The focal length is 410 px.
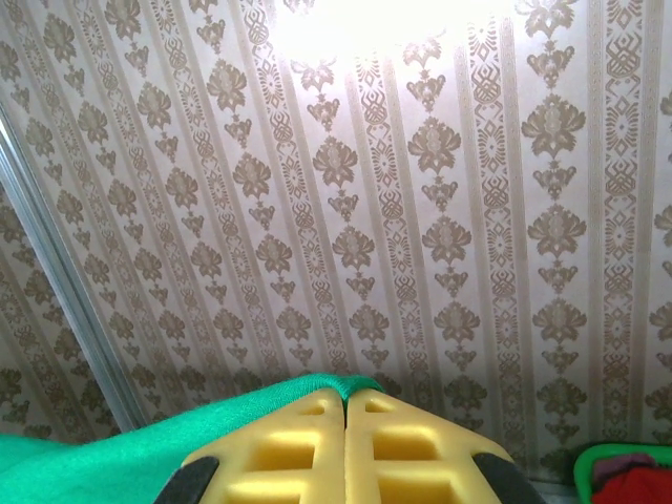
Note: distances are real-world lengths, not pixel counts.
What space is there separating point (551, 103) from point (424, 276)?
0.924 ft

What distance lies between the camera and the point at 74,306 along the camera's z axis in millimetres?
869

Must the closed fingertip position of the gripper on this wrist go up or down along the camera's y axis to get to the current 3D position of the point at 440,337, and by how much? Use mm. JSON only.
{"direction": "down", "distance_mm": 100}

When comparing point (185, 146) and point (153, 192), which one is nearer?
point (185, 146)

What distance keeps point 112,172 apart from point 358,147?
1.520 ft

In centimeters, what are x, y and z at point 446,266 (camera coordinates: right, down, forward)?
(15.8, 2.1, 60.1)

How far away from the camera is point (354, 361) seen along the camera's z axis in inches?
28.38

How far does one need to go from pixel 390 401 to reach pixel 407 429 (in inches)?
0.44

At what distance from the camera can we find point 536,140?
0.502 metres

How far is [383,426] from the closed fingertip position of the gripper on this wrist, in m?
0.023

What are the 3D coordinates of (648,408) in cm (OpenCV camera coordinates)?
(44.5, 22.6, 58.3)

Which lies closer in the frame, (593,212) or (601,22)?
(601,22)

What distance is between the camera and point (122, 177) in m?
0.731

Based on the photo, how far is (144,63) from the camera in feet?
2.059

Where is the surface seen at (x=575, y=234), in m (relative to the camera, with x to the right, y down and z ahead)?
(0.308, -0.022, 0.529)

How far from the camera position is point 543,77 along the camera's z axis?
18.67 inches

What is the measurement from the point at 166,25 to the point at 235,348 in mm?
563

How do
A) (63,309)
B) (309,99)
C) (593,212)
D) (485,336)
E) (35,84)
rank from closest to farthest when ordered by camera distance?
1. (593,212)
2. (309,99)
3. (485,336)
4. (35,84)
5. (63,309)

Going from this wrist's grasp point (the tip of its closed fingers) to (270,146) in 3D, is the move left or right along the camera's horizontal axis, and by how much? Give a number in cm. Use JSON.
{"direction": "left", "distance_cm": 10.4}

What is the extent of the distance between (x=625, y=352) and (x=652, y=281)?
110 mm

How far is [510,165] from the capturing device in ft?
1.712

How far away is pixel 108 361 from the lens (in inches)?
36.51

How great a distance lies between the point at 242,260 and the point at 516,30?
0.524 meters

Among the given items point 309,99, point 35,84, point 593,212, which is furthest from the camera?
point 35,84

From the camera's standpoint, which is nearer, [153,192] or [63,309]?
[153,192]

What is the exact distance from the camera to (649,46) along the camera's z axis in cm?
43.5

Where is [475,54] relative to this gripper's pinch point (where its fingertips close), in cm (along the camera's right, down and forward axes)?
(16.2, -27.2, 39.3)
